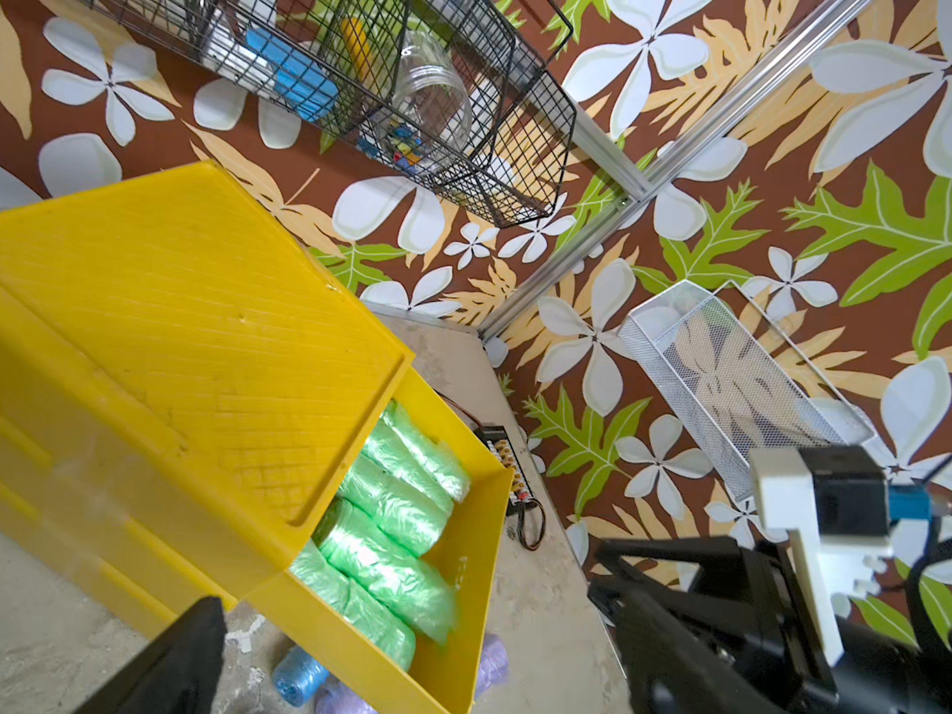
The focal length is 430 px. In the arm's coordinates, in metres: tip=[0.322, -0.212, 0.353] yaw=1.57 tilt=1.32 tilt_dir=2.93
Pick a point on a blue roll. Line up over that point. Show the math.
Blue roll: pixel (302, 675)
Going straight down, the gripper lands at: (230, 708)
Offset right in the image ~ 0.108 m
Offset up in the image ~ 0.054 m
Image right, in the arm's axes = (cos(yaw), sin(yaw)) = (cos(1.57), sin(1.57)) = (0.001, 1.000)
Image up, in the arm's axes = (-sin(yaw), cos(yaw)) = (-1.000, 0.001)
Move = offset right * image right + offset up * image up = 0.108 * (0.001, 1.000) + 0.054 * (-1.000, 0.001) = (-0.054, 0.108) m
New position = tip + move = (0.322, -0.212) + (-0.054, 0.108) = (0.268, -0.104) m
Distance to move = sqrt((-0.054)**2 + 0.108**2) = 0.121 m
Already lined up (within 0.02 m)? 0.121 >= 0.02, so no
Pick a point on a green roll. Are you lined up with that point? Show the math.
Green roll: pixel (408, 518)
Going straight down, the gripper lands at: (230, 708)
Offset right in the image ~ 0.097 m
Offset up in the image ~ 0.114 m
Image right, in the arm's axes = (cos(yaw), sin(yaw)) = (cos(1.57), sin(1.57)) = (0.001, 1.000)
Image up, in the arm's axes = (-sin(yaw), cos(yaw)) = (-1.000, 0.001)
Move = offset right * image right + offset up * image up = 0.097 * (0.001, 1.000) + 0.114 * (-1.000, 0.001) = (-0.114, 0.097) m
New position = tip + move = (0.322, -0.212) + (-0.114, 0.097) = (0.208, -0.115) m
Distance to move = sqrt((-0.114)**2 + 0.097**2) = 0.150 m
Lined up (within 0.02 m)? 0.150 >= 0.02, so no
